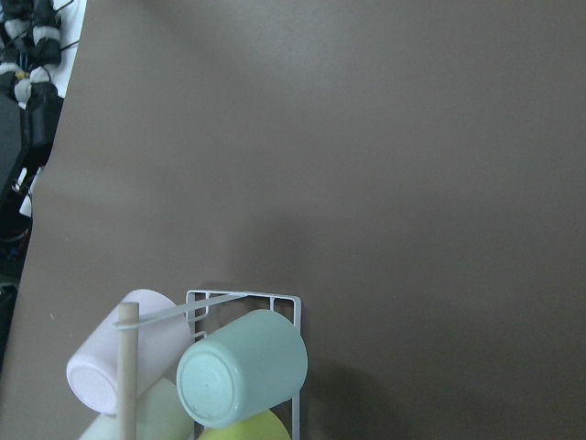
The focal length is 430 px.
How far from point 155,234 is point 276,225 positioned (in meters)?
0.166

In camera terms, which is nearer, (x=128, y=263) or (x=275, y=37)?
(x=275, y=37)

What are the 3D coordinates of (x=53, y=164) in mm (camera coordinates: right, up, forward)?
(-328, 79, 581)

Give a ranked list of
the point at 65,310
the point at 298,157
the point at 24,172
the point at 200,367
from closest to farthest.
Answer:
the point at 200,367, the point at 298,157, the point at 65,310, the point at 24,172

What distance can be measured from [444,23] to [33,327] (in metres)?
0.672

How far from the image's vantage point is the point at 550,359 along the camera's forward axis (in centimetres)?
31.0

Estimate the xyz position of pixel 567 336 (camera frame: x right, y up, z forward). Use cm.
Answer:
(19.6, -8.2, 30.3)

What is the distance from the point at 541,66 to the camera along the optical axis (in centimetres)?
29.8

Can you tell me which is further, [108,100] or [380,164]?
[108,100]

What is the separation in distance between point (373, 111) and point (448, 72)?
0.064 metres

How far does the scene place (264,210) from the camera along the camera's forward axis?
16.54 inches

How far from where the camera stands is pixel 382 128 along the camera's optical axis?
1.171ft

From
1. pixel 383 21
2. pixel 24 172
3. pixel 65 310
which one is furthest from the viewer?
pixel 24 172

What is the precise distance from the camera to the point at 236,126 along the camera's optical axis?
42.8cm

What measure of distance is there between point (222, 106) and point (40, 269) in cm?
38.9

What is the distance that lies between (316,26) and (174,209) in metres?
0.244

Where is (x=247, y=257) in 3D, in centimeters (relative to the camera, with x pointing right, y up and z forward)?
(-4.7, -3.5, 43.5)

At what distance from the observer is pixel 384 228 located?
1.189 ft

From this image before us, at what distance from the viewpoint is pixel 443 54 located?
0.329m

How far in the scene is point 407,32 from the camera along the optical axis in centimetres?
34.1

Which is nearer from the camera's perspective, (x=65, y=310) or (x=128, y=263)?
(x=128, y=263)

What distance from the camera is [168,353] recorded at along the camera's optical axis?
31.1 cm

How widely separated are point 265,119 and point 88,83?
0.270m
